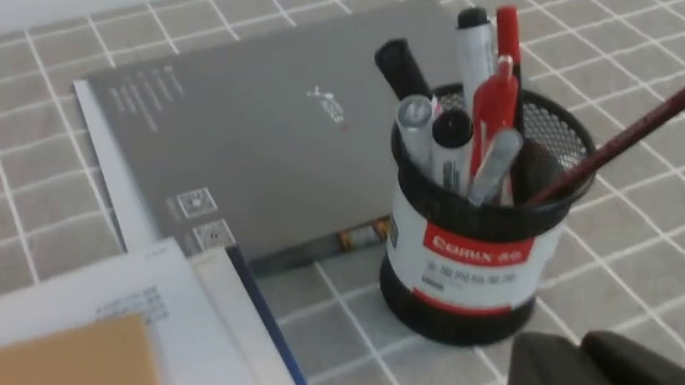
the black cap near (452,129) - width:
1.6cm
